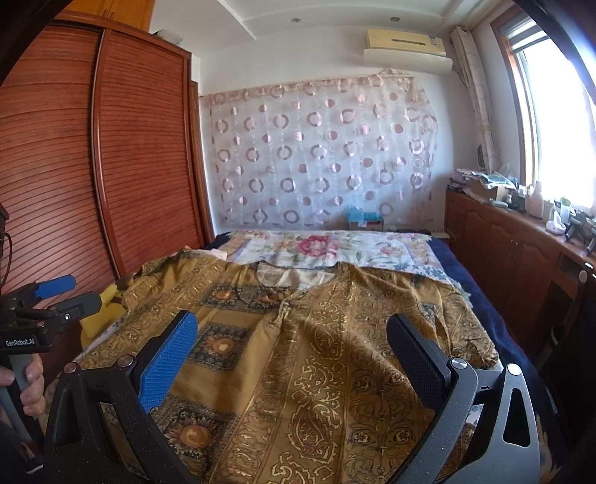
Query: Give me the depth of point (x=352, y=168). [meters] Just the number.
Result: 2.0
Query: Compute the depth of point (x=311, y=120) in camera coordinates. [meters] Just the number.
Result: 1.9
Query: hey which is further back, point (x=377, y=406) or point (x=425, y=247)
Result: point (x=425, y=247)
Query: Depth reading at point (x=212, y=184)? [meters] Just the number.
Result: 2.3
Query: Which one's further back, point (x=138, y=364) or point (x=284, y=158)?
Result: point (x=284, y=158)
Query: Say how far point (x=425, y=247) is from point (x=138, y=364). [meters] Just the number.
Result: 1.4
